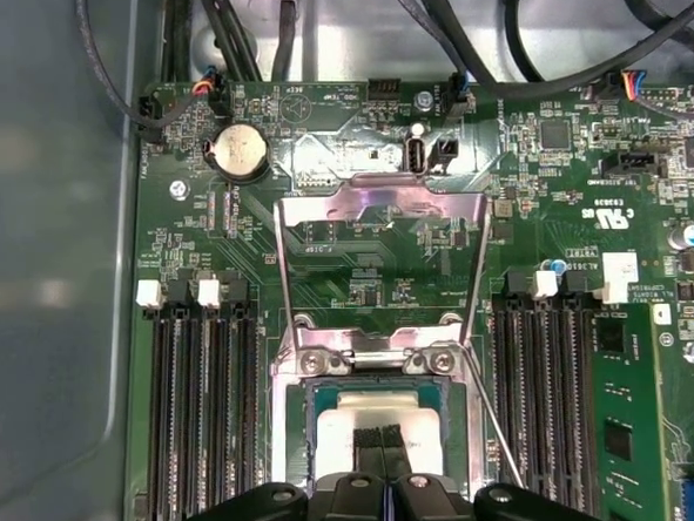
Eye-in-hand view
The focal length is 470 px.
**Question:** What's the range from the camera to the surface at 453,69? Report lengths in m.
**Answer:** 0.198 meters.

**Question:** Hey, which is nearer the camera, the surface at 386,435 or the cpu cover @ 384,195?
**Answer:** The cpu cover @ 384,195.

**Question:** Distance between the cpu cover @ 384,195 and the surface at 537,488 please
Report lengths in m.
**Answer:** 0.119 meters.

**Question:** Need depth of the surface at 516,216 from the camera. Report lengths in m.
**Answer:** 0.178 meters.

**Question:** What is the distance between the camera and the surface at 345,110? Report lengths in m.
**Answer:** 0.182 meters.

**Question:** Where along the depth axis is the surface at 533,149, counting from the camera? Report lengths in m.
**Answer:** 0.181 meters.

